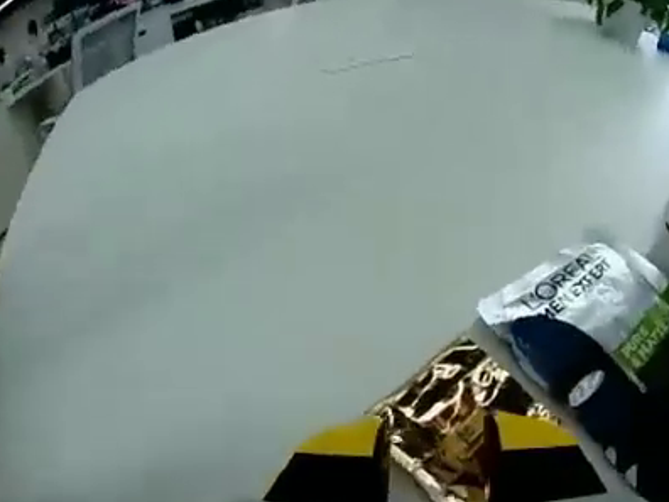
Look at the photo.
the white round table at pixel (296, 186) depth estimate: 25 cm.
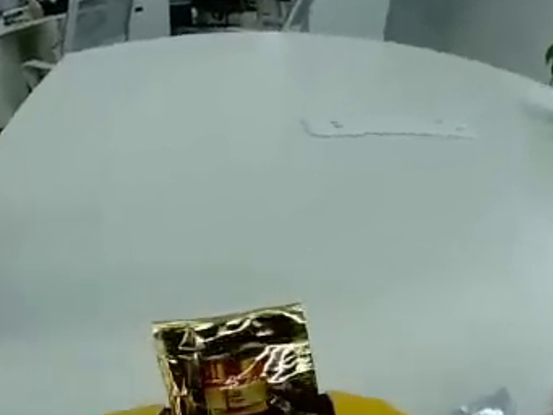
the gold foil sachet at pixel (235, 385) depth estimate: 11 cm.
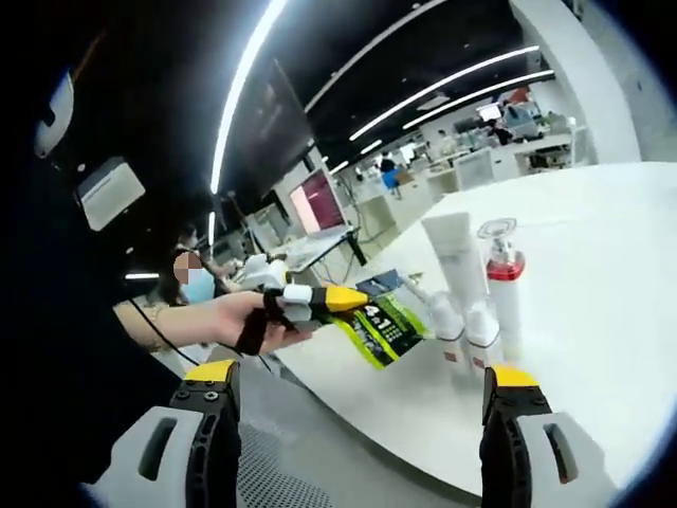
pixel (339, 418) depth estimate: 28 cm.
